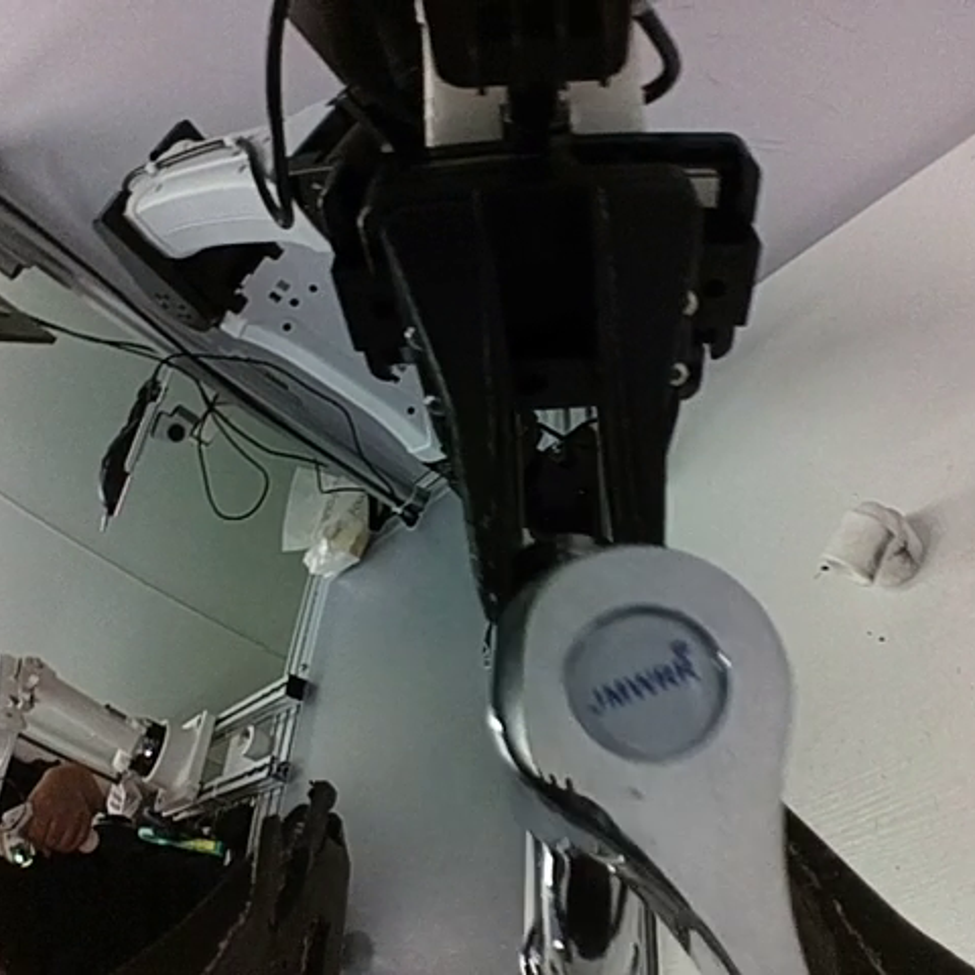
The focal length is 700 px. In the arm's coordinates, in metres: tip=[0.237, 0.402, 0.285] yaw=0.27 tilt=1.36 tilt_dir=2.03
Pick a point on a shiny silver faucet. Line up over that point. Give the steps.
Shiny silver faucet: pixel (640, 716)
Where the gripper would land: (960, 933)
Gap right in the image ≈ 0.035 m, ignoring height (the point only appears left of the landing spot because of the viewpoint)
Gap up in the image ≈ -0.002 m
Image right, in the arm's axes = (cos(yaw), sin(yaw)) = (cos(0.27), sin(0.27)) = (0.964, 0.267)
Image up, in the arm's axes = (-sin(yaw), cos(yaw)) = (-0.267, 0.964)
Move = gap right × image right + gap up × image up = 0.035 × (0.964, 0.267) + (-0.002) × (-0.267, 0.964) = (0.034, 0.007) m
Goal = tip + move = (0.237, 0.402) + (0.034, 0.007) = (0.271, 0.409) m
Distance to move = √(0.034² + 0.007²) = 0.035 m
Lined up already (within 0.02 m)? 0.035 ≥ 0.02, so no
